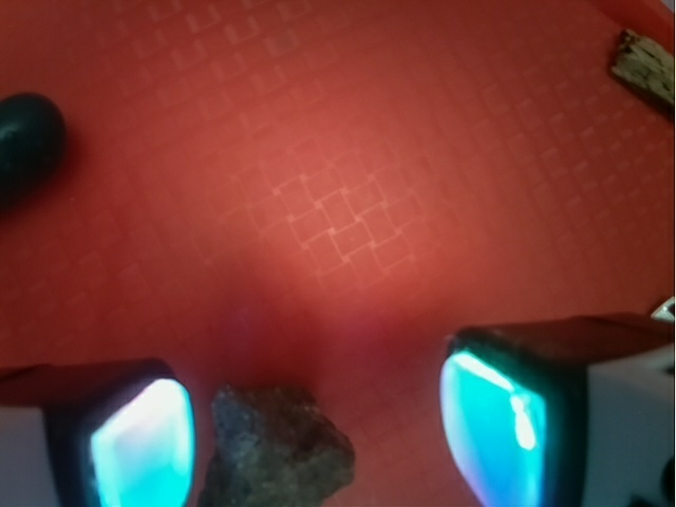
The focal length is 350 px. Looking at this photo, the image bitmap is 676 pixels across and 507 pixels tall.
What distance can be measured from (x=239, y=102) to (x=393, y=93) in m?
0.042

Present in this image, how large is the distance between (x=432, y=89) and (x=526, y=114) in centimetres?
3.0

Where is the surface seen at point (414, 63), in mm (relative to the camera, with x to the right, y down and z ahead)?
(26, -55, 96)

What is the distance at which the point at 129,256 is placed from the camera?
0.088 meters

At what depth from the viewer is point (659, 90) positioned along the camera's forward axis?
0.093 meters

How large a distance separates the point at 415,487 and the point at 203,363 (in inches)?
2.75

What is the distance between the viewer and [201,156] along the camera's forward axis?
3.53 inches

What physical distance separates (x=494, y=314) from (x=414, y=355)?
0.026 meters

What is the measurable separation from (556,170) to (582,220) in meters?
0.017

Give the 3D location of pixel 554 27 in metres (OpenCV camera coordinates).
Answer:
(0.072, -0.071, 0.098)

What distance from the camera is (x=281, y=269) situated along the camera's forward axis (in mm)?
92

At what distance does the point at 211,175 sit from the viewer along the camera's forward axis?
9.0 centimetres

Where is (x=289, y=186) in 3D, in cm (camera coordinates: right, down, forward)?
(-0.8, -1.9, 9.2)

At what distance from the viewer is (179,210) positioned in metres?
0.089

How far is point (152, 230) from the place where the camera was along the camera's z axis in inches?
3.49

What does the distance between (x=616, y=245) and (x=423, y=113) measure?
7.3cm

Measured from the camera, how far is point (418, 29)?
96 millimetres

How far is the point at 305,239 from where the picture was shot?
3.65 inches
